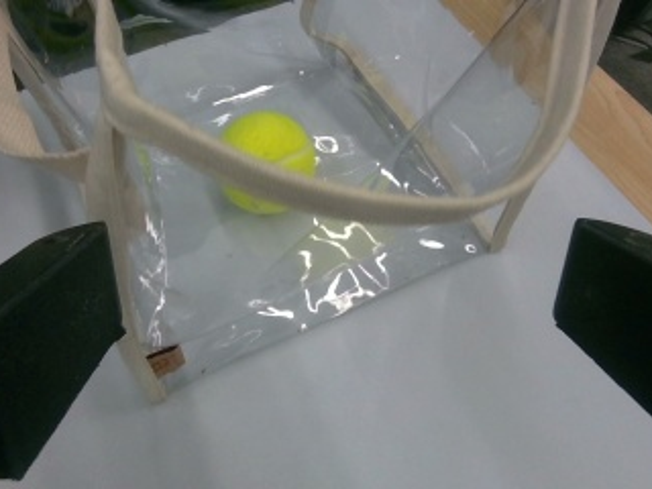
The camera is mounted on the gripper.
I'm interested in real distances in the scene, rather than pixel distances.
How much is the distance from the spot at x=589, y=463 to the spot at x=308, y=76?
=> ~0.337 metres
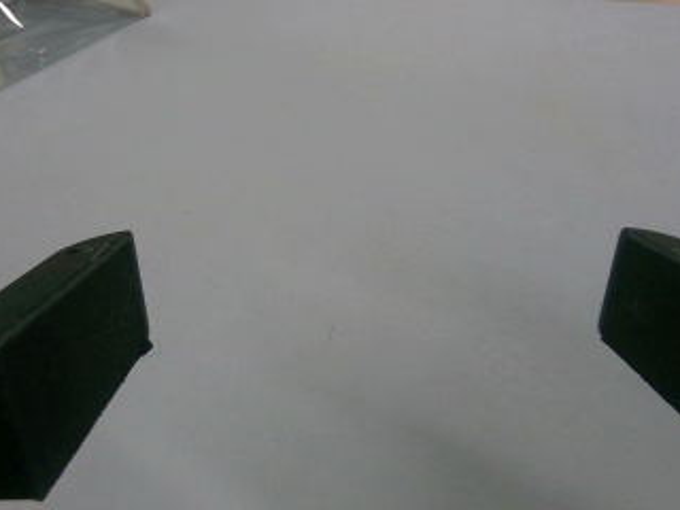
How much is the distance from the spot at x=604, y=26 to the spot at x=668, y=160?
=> ~0.149 metres
